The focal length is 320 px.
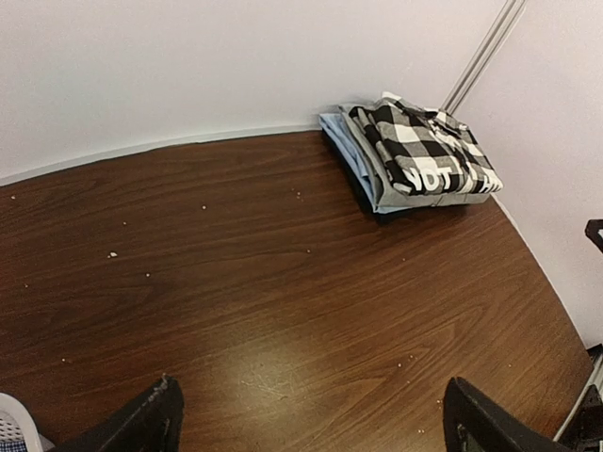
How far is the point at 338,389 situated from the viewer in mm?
329

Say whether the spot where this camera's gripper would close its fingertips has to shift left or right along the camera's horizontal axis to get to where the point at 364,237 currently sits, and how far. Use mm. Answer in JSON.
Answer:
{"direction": "right", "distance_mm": 80}

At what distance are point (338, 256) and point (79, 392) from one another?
0.364 m

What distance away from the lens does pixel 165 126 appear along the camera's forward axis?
46.0 centimetres

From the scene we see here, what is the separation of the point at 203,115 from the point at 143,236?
0.233 meters

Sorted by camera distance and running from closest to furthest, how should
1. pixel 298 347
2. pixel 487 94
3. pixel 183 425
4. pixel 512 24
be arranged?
pixel 183 425 → pixel 298 347 → pixel 512 24 → pixel 487 94

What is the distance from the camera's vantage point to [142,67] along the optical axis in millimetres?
359

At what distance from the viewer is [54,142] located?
36.4cm

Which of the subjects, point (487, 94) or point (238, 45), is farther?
point (487, 94)

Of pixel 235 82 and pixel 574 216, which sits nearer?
pixel 235 82

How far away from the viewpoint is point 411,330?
1.304 feet

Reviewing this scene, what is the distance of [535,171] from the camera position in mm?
587

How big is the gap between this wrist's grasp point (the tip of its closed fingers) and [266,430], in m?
0.246

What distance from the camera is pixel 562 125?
499 mm

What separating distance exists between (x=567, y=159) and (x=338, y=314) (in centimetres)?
59.2

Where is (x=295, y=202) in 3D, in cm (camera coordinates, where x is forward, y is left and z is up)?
(46.5, 2.1, 4.8)

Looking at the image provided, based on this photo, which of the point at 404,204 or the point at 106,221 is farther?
the point at 404,204

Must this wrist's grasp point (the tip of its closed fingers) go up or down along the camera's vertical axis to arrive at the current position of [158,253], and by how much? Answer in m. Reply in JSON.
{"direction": "up", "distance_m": 0.030}

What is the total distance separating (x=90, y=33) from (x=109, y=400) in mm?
433

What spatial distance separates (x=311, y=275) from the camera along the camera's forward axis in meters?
0.404

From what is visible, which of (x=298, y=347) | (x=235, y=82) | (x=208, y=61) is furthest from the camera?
(x=235, y=82)

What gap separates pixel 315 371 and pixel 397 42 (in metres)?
0.572

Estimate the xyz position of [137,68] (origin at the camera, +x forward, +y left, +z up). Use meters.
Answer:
(0.356, 0.240, 0.233)

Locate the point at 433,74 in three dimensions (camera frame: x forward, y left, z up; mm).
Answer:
(625, -285, 368)

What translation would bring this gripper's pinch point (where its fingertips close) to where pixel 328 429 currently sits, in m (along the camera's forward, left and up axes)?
(0.206, -0.020, -0.157)

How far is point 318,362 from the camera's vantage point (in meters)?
0.342

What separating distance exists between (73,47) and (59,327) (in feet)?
1.135
